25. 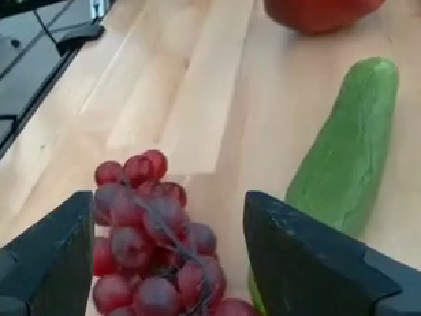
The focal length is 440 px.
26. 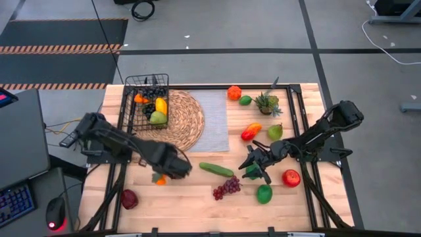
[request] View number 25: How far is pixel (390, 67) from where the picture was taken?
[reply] Pixel (390, 67) sits about 26.0 centimetres away.
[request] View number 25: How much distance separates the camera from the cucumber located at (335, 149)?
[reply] Approximately 21.9 centimetres.
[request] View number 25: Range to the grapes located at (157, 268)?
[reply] About 19.6 centimetres.
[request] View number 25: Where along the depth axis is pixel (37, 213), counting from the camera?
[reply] It's roughly 29.0 centimetres from the lens.
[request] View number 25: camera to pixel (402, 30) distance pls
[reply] Pixel (402, 30) sits about 33.6 centimetres away.
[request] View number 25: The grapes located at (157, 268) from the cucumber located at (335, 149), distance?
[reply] Looks like 9.9 centimetres.
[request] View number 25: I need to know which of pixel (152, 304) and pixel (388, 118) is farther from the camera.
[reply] Pixel (388, 118) lies farther out.
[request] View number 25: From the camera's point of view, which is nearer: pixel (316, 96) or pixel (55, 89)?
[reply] Pretty sure it's pixel (316, 96).
